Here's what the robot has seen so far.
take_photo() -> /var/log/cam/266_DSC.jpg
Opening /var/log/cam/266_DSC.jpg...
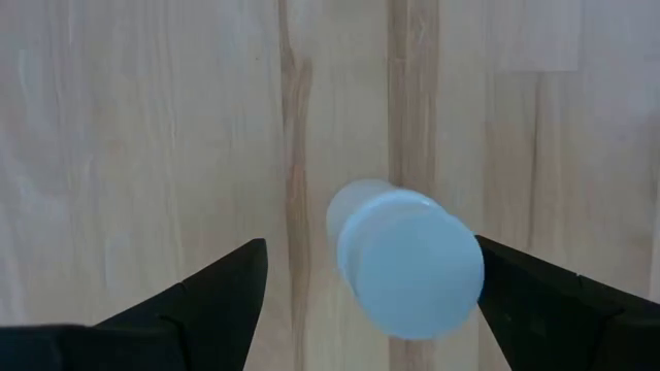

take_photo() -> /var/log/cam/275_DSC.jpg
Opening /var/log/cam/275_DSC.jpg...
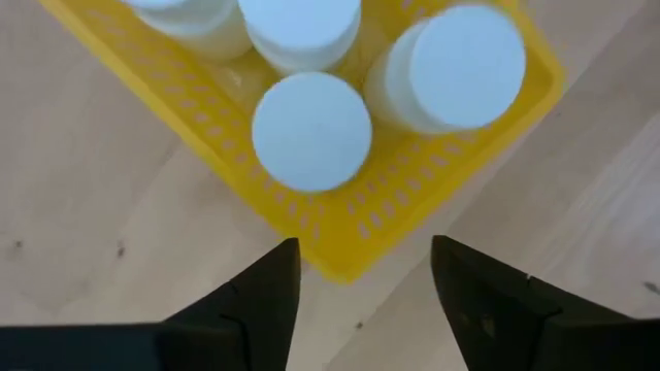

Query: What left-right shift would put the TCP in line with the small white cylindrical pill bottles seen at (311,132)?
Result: left by 1.7 centimeters
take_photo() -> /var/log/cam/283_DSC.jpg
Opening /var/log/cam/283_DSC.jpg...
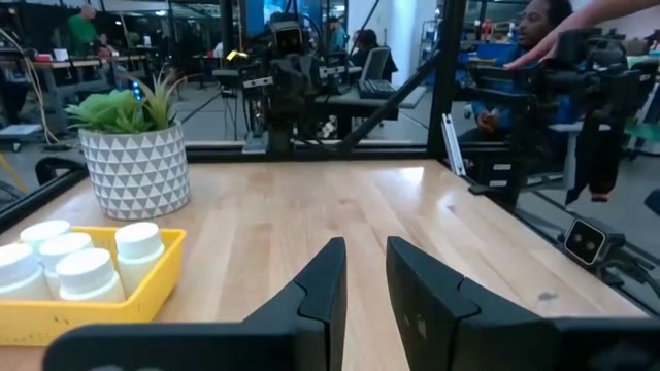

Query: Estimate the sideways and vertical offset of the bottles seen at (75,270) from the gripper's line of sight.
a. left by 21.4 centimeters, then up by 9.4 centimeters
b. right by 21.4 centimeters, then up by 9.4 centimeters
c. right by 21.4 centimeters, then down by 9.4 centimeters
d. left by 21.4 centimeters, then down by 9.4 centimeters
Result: d
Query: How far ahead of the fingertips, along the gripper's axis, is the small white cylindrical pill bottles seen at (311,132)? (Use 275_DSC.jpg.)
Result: 0.8 centimeters
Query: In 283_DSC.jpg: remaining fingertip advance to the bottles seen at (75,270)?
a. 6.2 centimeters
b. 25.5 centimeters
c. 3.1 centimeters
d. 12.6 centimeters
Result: d
